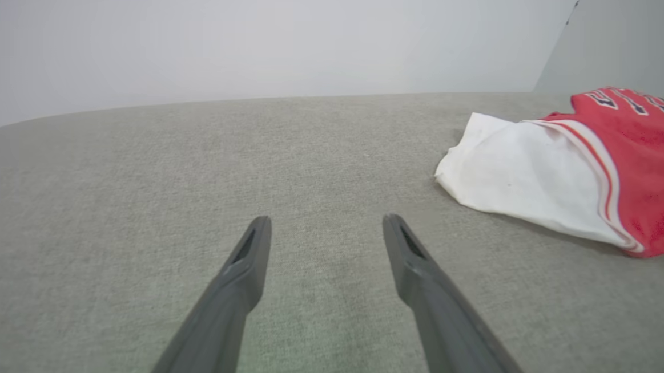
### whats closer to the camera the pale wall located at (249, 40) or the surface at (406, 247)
The surface at (406, 247).

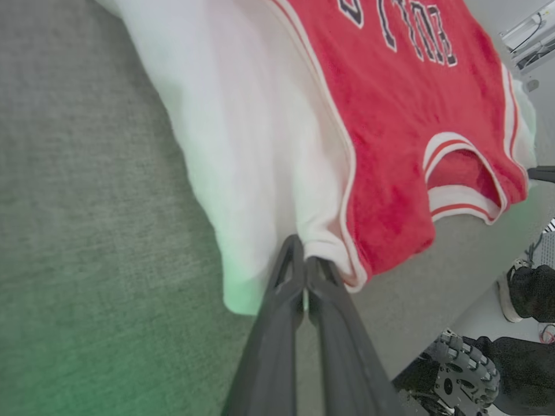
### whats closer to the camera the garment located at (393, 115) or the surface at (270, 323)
The surface at (270, 323).

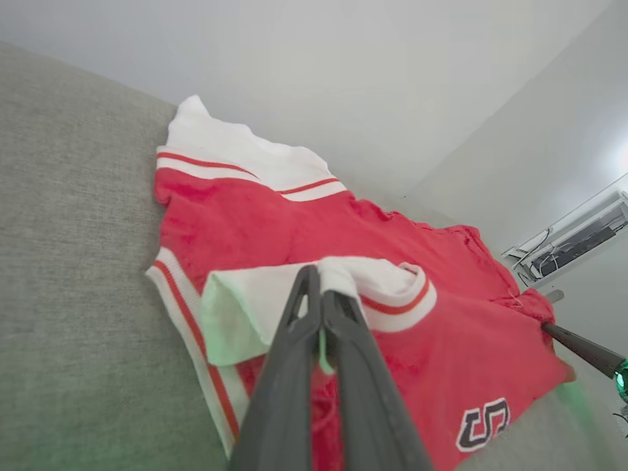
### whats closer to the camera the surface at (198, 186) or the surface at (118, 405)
The surface at (118, 405).

